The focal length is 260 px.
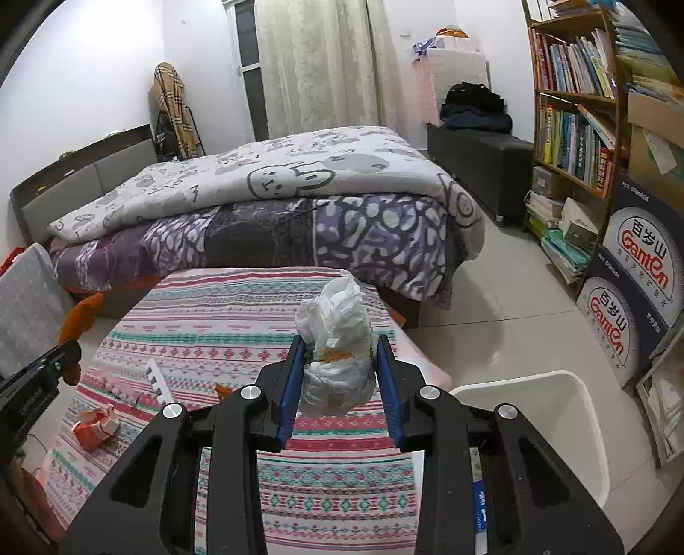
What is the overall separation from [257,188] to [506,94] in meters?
1.770

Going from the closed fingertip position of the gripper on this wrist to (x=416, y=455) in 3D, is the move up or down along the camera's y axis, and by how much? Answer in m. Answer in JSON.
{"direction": "down", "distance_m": 0.143}

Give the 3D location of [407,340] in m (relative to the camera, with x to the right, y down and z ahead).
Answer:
(0.090, 0.086, 0.354)

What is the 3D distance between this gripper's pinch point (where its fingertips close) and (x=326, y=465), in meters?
0.181

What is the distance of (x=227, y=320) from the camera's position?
1.308ft

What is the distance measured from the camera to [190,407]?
0.920ft

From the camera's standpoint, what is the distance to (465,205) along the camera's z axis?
1.685 ft

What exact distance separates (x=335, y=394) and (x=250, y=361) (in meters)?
0.279

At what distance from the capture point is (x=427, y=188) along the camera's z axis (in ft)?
1.643

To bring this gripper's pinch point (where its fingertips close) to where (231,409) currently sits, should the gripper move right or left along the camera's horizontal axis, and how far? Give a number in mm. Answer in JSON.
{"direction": "left", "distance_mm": 33}

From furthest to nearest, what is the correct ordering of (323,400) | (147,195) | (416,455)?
(147,195)
(416,455)
(323,400)

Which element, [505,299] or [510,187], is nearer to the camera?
[505,299]

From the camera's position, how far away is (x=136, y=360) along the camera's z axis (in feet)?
1.131

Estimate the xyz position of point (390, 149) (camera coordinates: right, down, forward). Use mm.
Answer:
(158, -433, 795)

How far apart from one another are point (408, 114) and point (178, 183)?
2.087 metres

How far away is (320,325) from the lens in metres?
0.107

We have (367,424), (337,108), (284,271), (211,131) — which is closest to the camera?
(367,424)

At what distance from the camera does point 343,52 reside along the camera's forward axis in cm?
171.1

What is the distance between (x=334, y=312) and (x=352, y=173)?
1.573ft

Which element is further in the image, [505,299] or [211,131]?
[211,131]

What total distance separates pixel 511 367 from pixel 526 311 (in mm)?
229

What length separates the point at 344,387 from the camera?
3.87 inches

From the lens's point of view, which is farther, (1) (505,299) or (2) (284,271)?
(1) (505,299)

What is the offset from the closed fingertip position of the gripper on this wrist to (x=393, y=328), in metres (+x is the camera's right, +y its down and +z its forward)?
(0.071, 0.035, 0.239)

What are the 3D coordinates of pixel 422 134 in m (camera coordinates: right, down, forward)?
(0.742, -1.346, 2.107)

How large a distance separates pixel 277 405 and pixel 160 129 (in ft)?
9.006

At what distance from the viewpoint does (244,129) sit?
2.253 meters
